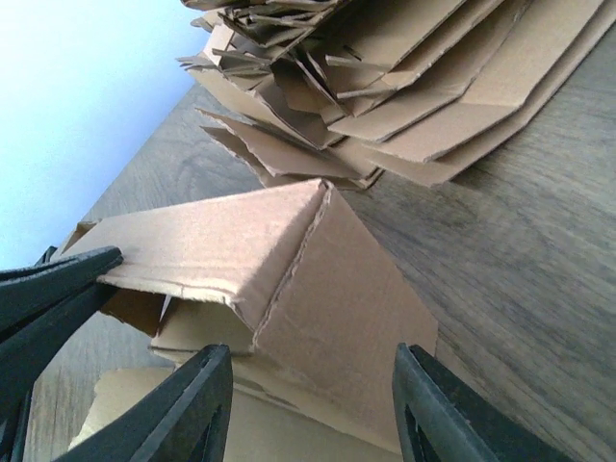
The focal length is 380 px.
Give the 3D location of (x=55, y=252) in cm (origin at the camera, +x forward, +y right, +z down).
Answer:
(66.4, -44.8, 3.9)

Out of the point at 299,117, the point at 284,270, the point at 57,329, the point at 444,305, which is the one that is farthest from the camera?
the point at 299,117

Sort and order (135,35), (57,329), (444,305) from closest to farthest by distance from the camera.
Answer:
(57,329)
(444,305)
(135,35)

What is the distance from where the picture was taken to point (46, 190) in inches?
24.97

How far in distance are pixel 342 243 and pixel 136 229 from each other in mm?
111

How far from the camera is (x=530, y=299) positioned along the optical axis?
0.143m

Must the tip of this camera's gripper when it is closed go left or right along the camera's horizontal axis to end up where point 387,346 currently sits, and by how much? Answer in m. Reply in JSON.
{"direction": "right", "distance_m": 0.026}

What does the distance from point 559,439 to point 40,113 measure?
2.388 feet

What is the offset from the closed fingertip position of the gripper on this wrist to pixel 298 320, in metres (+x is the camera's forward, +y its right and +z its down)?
(0.001, -0.003, -0.011)

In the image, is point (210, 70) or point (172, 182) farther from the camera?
point (172, 182)

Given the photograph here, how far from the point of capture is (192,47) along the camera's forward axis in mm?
646

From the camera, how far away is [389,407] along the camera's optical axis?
12.5 cm

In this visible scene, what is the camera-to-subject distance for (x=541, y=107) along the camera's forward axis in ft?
0.599

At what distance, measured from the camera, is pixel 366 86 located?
235 mm

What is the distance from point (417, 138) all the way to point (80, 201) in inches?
26.06

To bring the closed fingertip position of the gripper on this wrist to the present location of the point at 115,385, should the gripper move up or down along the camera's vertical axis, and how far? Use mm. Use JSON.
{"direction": "down", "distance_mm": 71}

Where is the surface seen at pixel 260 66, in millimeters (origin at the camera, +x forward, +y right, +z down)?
(275, -34, -120)

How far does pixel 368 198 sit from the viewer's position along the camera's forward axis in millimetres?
227

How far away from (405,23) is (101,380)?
1.058 ft

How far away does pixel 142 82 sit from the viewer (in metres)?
0.633

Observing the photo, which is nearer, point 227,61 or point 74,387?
point 227,61

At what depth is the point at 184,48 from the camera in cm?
64.1

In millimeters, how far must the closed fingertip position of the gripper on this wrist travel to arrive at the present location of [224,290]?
30

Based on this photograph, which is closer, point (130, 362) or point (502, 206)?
point (502, 206)

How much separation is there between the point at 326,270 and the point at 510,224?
0.102 metres

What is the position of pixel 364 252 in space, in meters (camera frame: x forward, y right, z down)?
(0.120, 0.019, 0.007)

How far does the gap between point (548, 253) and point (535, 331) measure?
0.032m
